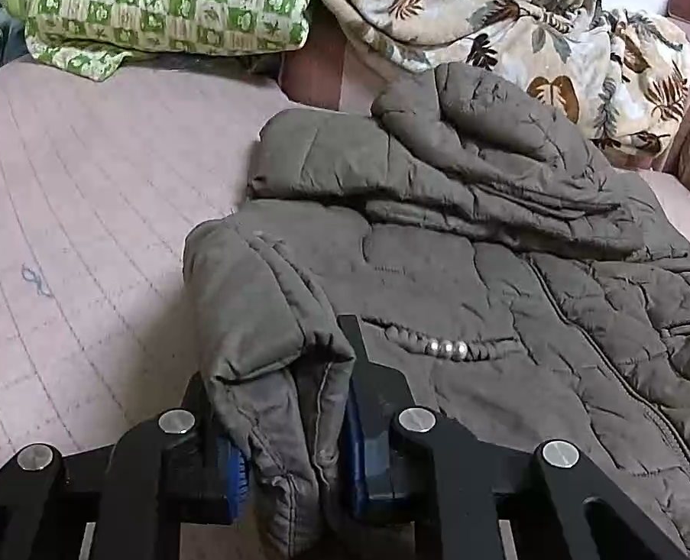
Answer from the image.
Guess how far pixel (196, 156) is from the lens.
48.7 cm
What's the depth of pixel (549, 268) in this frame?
39.6 cm
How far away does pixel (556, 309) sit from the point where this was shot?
34.3 cm
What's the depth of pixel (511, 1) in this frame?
72.7 cm
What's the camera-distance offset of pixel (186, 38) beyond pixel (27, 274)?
32.5 cm
